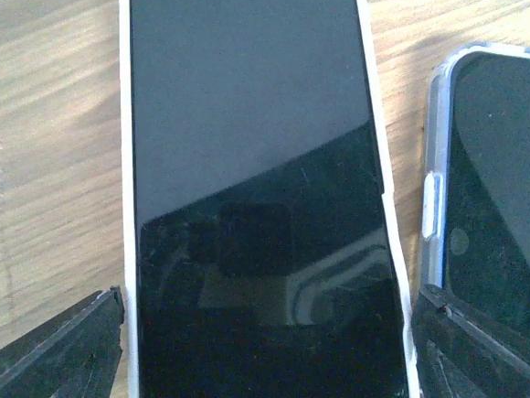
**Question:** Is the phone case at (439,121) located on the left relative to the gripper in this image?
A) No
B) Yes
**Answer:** A

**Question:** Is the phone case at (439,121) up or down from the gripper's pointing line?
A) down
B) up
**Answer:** B

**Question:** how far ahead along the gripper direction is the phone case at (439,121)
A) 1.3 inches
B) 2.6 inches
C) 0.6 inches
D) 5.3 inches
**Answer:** A

